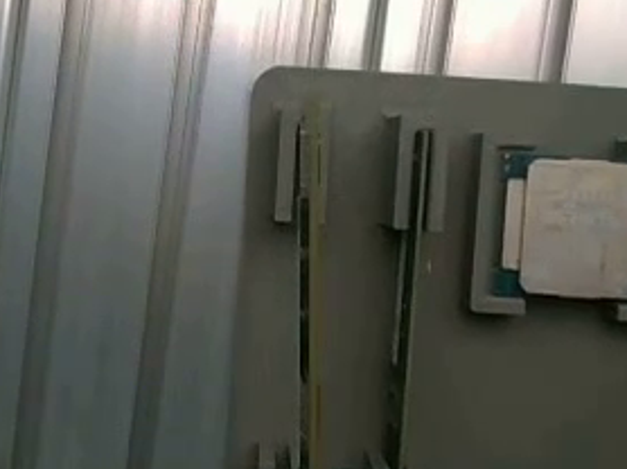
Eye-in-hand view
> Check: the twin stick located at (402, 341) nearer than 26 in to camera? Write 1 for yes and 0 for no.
1
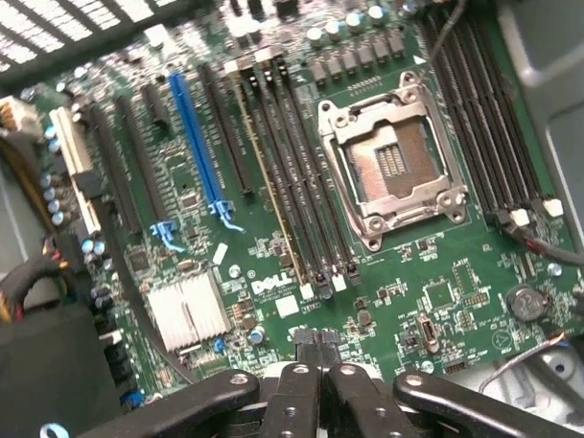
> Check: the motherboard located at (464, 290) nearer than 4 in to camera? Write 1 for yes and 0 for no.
0
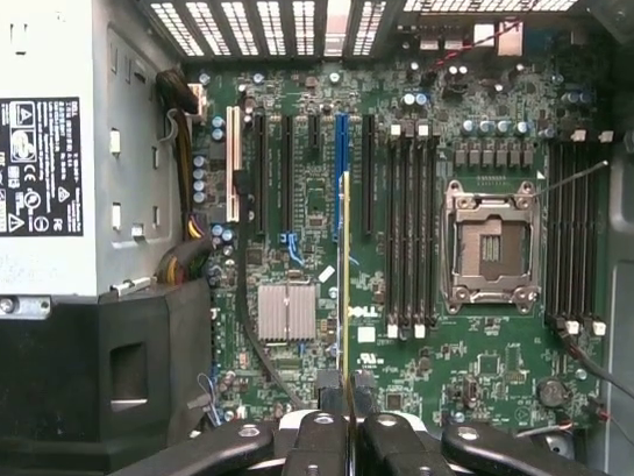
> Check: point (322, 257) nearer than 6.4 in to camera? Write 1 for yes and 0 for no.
0
